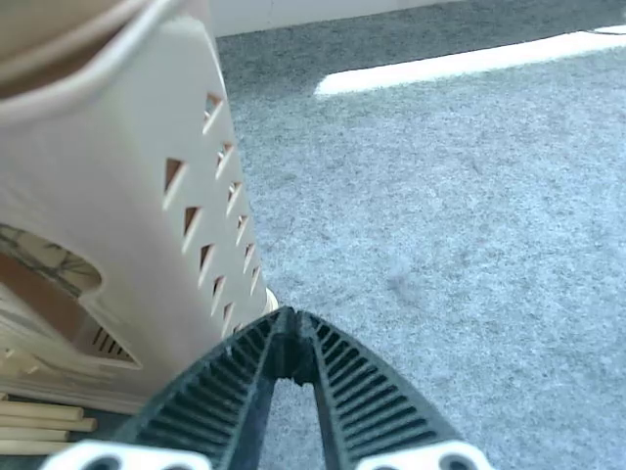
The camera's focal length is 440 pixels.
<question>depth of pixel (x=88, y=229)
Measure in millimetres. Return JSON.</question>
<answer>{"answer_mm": 87}</answer>
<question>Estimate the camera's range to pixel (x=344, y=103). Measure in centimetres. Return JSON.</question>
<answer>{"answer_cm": 33.2}</answer>
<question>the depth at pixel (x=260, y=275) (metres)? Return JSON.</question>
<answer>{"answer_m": 0.190}</answer>
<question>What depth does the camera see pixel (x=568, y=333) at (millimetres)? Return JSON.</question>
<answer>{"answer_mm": 205}</answer>
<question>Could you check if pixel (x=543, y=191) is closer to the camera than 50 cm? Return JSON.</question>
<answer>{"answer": true}</answer>
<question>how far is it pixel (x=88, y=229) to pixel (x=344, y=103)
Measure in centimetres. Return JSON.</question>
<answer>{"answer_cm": 27.0}</answer>
